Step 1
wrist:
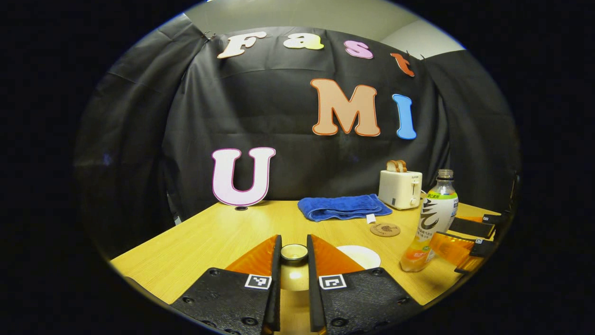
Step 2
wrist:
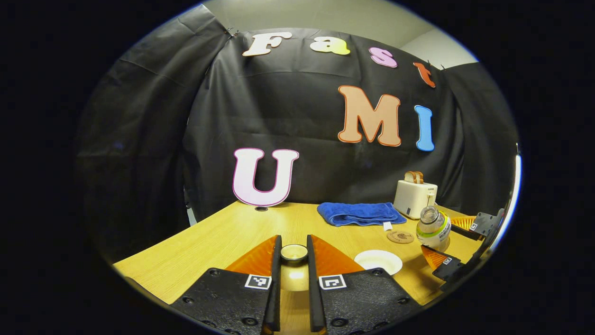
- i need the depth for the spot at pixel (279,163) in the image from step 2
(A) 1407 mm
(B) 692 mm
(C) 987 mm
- (B) 692 mm
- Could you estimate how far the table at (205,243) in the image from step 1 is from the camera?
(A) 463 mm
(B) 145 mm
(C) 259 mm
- (C) 259 mm
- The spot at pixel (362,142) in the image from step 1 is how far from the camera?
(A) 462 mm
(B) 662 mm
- (B) 662 mm
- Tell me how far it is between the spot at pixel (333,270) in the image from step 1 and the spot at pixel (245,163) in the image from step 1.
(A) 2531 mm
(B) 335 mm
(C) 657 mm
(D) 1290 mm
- (C) 657 mm
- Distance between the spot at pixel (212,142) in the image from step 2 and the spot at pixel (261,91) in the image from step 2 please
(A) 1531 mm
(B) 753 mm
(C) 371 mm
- (C) 371 mm
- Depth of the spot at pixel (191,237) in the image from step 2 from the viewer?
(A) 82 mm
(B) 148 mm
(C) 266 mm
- (C) 266 mm
